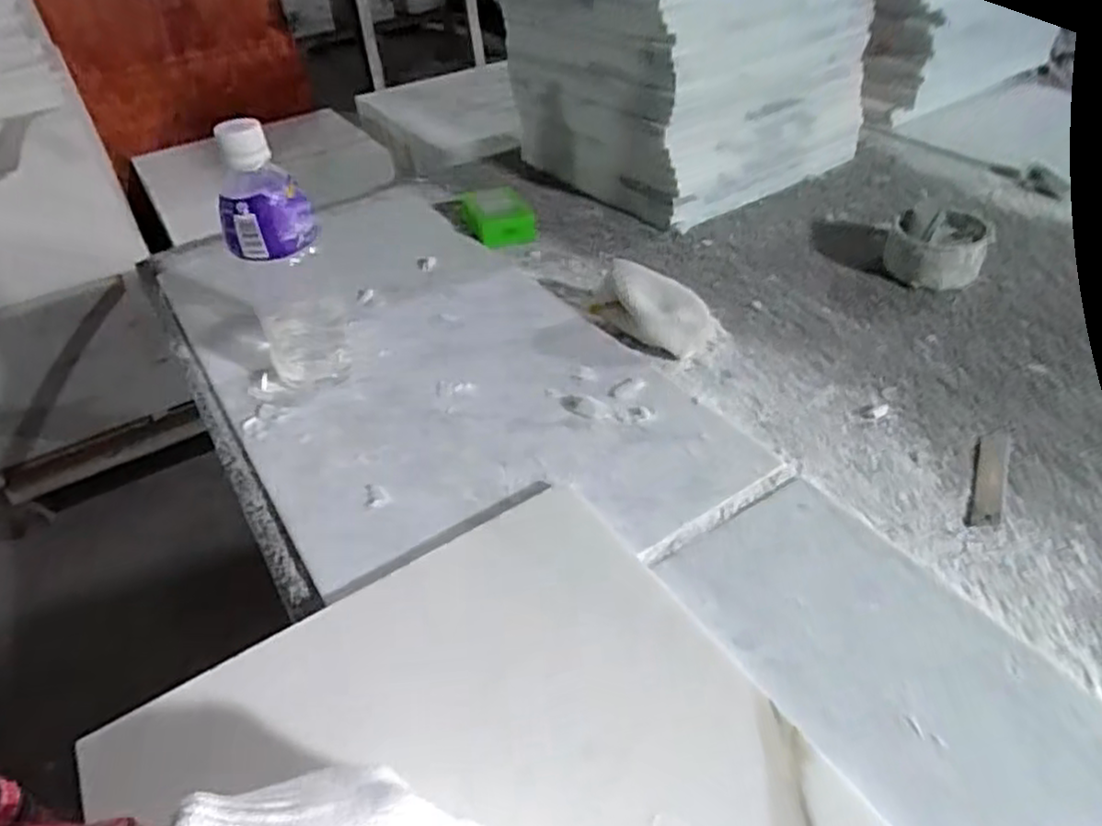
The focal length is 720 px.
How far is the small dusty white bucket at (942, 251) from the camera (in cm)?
64.1
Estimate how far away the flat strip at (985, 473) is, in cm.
47.3
